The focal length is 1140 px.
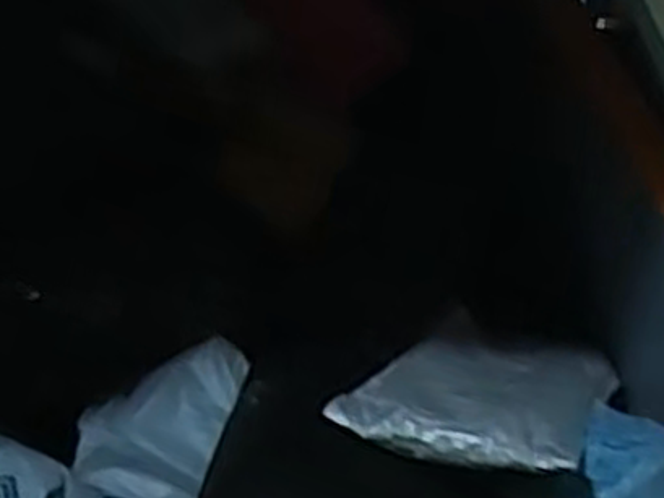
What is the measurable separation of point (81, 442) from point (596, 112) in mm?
471

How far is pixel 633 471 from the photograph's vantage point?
633mm

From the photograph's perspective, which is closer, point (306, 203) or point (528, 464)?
point (528, 464)

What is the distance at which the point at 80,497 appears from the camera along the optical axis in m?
0.676

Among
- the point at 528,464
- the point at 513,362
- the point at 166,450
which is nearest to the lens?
the point at 528,464

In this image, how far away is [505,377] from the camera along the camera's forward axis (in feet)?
2.429

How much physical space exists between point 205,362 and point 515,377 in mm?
199

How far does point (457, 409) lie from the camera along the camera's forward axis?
652 mm

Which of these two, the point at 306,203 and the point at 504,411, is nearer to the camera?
the point at 504,411

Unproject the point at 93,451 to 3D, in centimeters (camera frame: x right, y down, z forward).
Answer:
(-14.5, 12.4, 69.8)

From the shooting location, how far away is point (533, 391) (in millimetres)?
695

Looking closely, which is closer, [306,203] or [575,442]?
[575,442]

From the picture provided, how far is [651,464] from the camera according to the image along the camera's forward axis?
633 mm

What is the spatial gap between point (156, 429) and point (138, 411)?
0.020 m

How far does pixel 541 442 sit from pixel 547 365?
142 millimetres

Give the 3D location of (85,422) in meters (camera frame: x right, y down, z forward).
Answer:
(-0.155, 0.109, 0.717)

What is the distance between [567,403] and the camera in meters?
0.697

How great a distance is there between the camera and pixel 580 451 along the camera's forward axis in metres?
0.663

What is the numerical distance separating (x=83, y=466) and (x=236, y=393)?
10.3cm

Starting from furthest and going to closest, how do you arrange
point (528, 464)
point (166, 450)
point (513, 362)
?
point (513, 362)
point (166, 450)
point (528, 464)

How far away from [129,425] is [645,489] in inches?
11.96

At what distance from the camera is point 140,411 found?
2.338 ft

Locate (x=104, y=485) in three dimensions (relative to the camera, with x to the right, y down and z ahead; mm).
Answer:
(-136, 142, 688)
